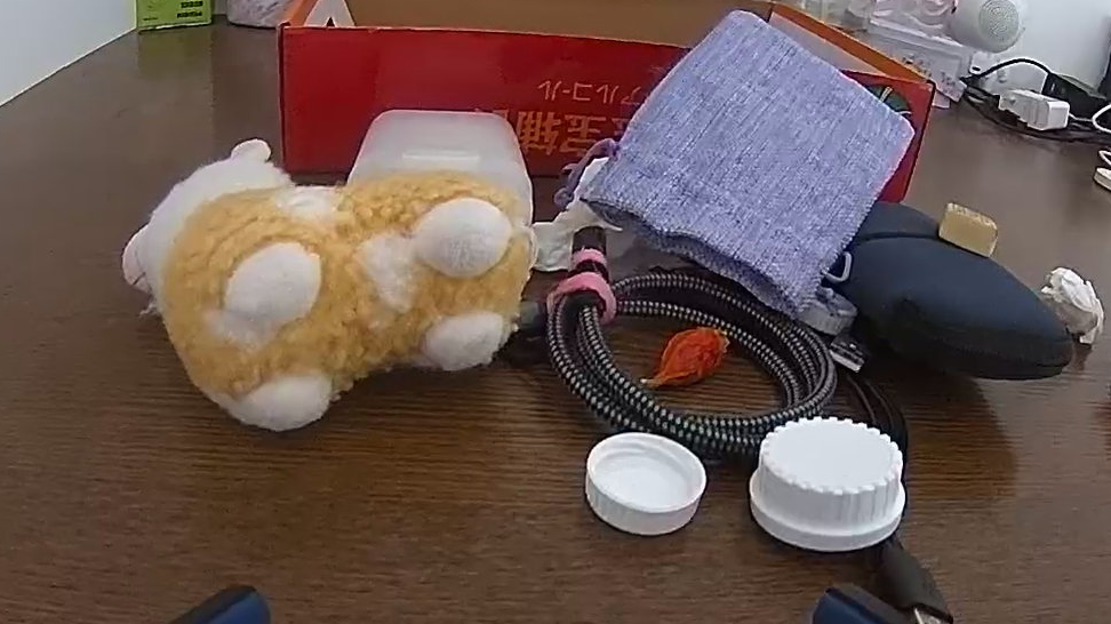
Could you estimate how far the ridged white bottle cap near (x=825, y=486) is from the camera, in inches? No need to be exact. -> ~8 inches
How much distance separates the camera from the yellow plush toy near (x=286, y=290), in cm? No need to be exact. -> ~20 centimetres
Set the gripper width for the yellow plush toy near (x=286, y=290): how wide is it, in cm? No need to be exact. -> ~7 centimetres
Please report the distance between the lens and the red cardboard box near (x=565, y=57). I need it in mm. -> ~369 millimetres
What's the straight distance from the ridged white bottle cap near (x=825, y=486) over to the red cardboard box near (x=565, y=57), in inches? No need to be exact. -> ~10 inches
